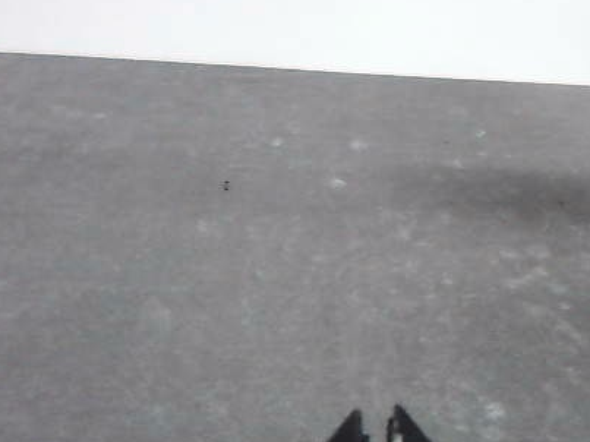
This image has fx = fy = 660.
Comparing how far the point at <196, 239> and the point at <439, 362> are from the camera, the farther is the point at <196, 239>.
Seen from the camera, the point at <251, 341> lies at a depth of 322 millimeters.
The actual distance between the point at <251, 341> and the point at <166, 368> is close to 41 millimeters.
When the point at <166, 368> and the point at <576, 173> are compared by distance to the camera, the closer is the point at <166, 368>.
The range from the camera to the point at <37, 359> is 311 millimeters.
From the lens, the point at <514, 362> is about 307 millimeters away.
